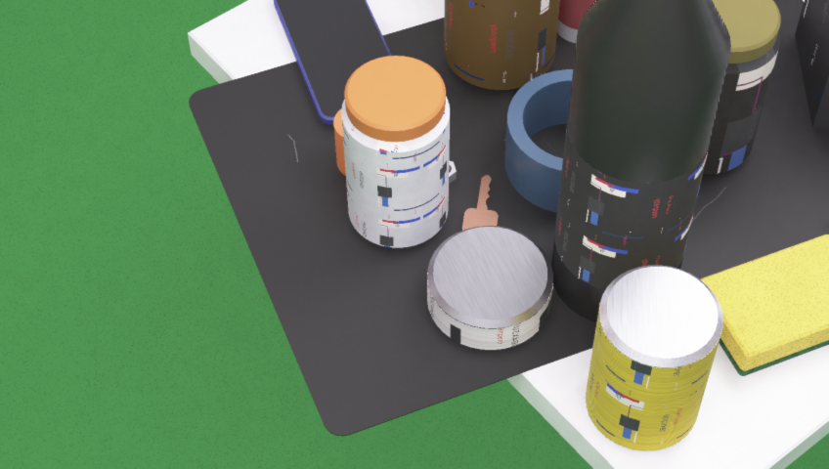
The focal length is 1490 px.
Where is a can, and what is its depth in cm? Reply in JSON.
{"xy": [652, 357], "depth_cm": 87.3}
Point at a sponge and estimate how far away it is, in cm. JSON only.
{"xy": [774, 306], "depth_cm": 99.2}
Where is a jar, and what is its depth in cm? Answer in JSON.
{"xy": [396, 150], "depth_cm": 96.7}
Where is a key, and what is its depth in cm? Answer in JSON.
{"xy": [481, 211], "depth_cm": 107.3}
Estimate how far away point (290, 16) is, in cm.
118.6
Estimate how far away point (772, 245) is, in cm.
105.6
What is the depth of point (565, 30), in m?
1.172
